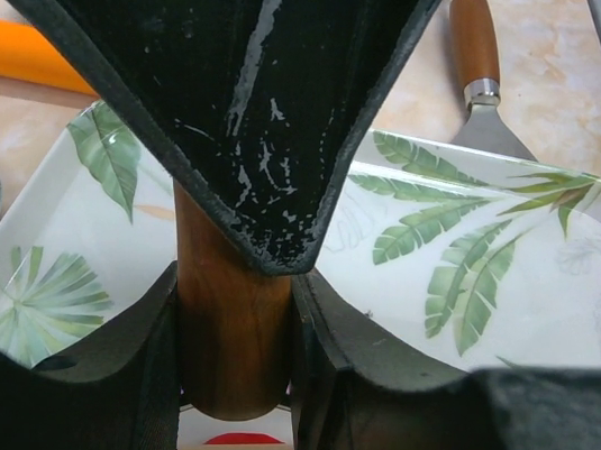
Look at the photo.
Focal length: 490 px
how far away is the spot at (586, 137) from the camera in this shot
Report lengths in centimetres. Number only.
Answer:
29.7
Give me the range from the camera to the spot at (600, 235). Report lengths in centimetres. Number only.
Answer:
26.0
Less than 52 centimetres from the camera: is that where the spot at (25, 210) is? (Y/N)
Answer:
Y.
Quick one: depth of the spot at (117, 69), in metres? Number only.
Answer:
0.060
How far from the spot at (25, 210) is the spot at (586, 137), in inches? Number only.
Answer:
12.3
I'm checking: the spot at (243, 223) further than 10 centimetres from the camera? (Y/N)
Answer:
N.
